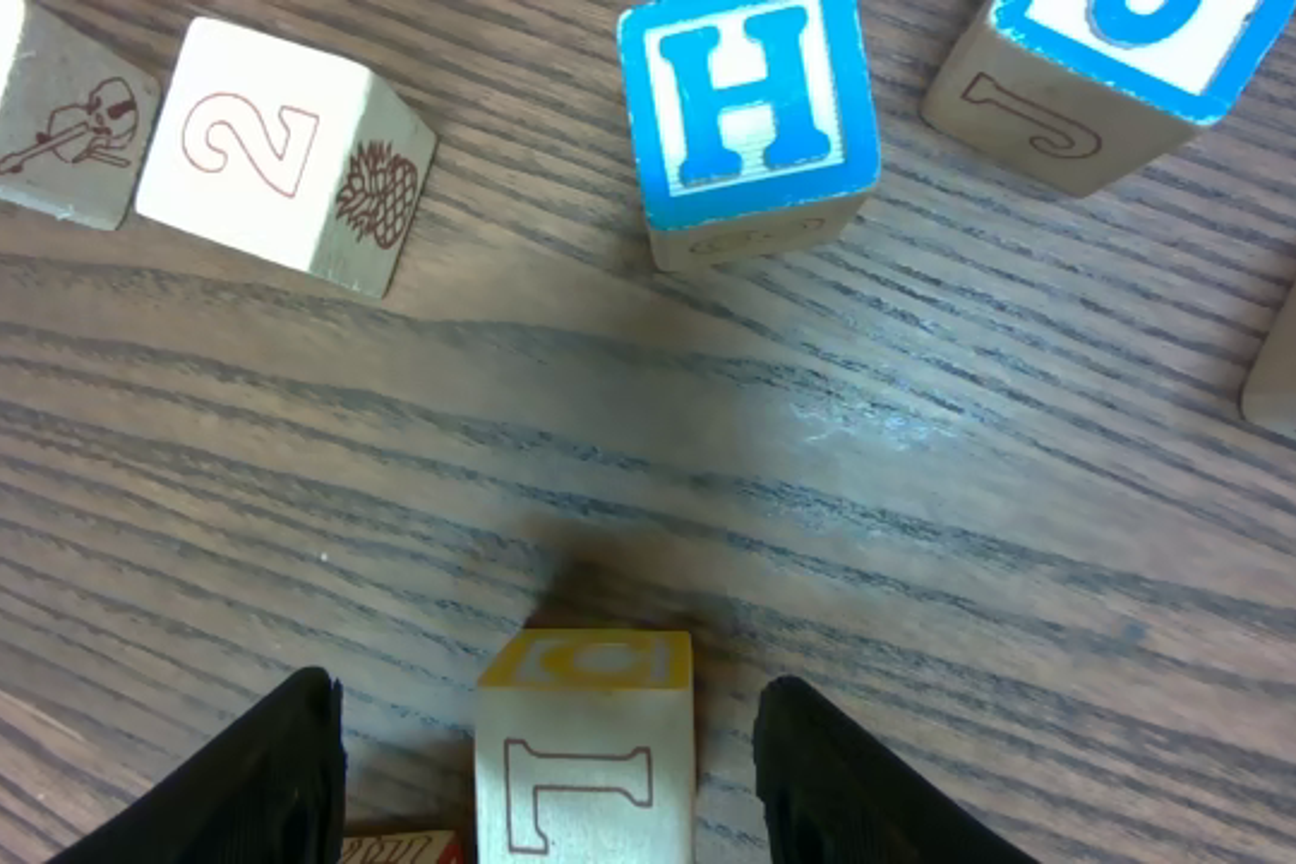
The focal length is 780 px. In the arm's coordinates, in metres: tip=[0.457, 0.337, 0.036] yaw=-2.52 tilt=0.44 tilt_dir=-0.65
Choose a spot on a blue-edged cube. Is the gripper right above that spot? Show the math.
Blue-edged cube: pixel (742, 68)
Spot straight below the gripper: (576, 683)
Error right in the image ≈ 0.022 m
Error up in the image ≈ 0.082 m
Image right, in the arm's axes = (cos(yaw), sin(yaw)) = (cos(-2.52), sin(-2.52)) = (-0.813, -0.582)
Image up, in the arm's axes = (-sin(yaw), cos(yaw)) = (0.582, -0.813)
Move = error right × image right + error up × image up = 0.022 × (-0.813, -0.582) + 0.082 × (0.582, -0.813) = (0.030, -0.079) m
Target = tip + move = (0.457, 0.337) + (0.030, -0.079) = (0.487, 0.258) m
Distance to move = √(0.030² + (-0.079)²) = 0.085 m
Lined up (within 0.02 m)? 0.085 ≥ 0.02, so no
